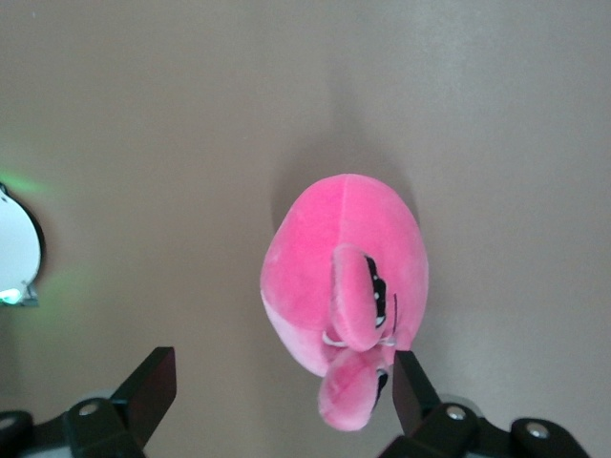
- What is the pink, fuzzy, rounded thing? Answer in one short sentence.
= It is a pink plush toy.
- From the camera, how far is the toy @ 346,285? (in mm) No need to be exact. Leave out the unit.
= 203
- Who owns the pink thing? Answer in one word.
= Unknown
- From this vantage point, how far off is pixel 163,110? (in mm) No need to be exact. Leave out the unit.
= 419
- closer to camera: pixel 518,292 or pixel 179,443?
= pixel 518,292
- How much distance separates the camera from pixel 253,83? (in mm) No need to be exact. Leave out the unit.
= 382
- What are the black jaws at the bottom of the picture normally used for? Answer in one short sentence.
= They are used for gripping and picking things up.
